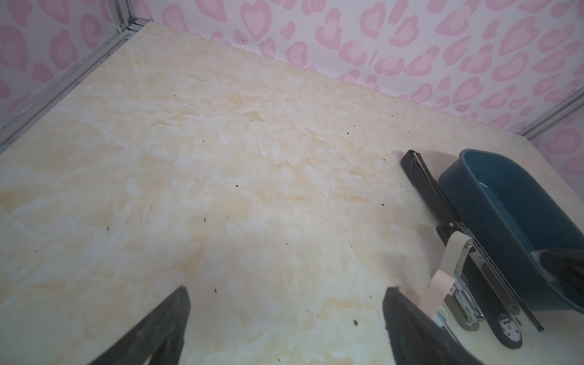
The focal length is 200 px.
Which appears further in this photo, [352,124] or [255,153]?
[352,124]

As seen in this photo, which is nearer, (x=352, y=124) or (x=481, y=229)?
(x=481, y=229)

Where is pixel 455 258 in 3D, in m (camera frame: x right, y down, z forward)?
(0.213, 0.089, 0.253)

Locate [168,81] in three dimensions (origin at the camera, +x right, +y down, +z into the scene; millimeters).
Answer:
(-207, -168, 365)

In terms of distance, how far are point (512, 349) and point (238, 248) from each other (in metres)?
0.360

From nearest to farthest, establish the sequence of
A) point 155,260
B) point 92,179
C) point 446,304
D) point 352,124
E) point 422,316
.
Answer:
1. point 422,316
2. point 155,260
3. point 92,179
4. point 446,304
5. point 352,124

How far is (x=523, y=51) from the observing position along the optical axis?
1.659ft

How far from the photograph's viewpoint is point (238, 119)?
0.357 m

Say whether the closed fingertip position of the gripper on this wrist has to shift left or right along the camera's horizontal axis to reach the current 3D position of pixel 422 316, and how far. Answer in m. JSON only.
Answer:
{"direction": "right", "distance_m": 0.050}

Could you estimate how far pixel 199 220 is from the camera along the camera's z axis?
244 millimetres

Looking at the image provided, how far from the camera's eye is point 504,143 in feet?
1.909

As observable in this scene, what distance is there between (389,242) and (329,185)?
0.115 m

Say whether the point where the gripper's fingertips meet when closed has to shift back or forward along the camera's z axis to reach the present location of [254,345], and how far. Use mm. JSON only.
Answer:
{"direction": "forward", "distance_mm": 100}

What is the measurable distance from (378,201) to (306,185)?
0.411 ft

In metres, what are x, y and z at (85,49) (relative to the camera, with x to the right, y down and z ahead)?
(-0.396, -0.248, 0.407)

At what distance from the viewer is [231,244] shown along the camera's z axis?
0.239 m

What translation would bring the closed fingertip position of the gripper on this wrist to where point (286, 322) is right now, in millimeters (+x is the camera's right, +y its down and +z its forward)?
(3, 85, 116)

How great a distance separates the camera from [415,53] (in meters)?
0.518

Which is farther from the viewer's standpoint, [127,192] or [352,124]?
[352,124]

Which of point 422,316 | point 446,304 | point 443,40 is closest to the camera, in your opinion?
point 422,316

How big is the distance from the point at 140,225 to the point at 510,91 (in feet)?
3.031

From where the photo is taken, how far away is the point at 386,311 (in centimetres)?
9.2

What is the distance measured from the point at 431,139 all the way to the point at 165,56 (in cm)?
60.9

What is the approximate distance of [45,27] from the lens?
0.332 meters

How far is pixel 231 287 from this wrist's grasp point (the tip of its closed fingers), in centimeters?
14.3

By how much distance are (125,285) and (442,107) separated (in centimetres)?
82.7

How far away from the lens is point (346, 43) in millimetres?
507
